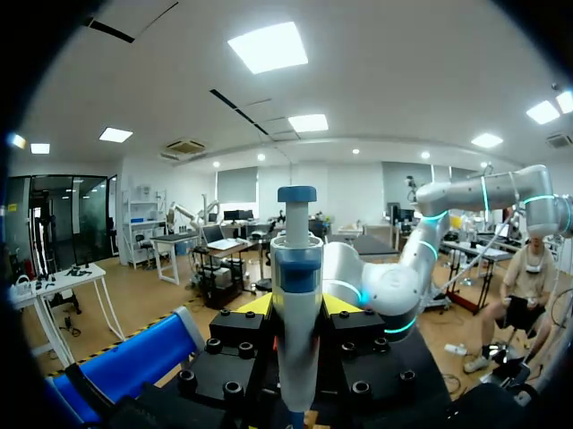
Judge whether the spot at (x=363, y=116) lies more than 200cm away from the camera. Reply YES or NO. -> YES
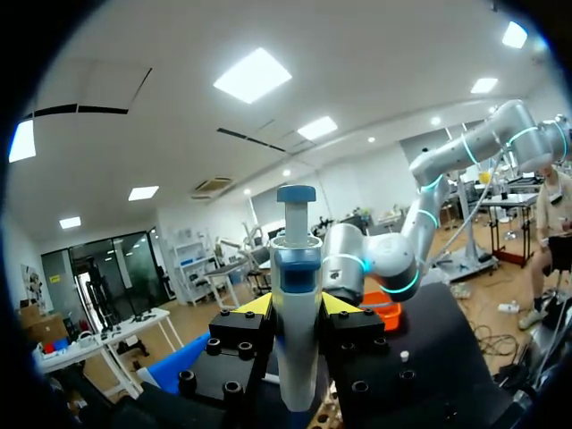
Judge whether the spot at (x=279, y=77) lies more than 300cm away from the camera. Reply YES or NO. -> NO
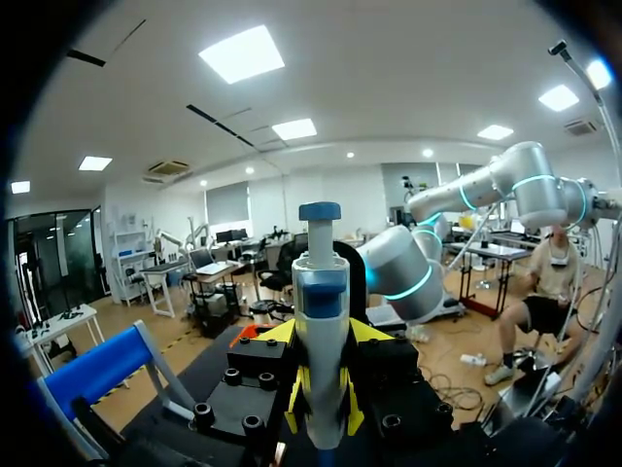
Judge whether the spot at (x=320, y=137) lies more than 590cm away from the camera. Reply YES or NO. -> NO
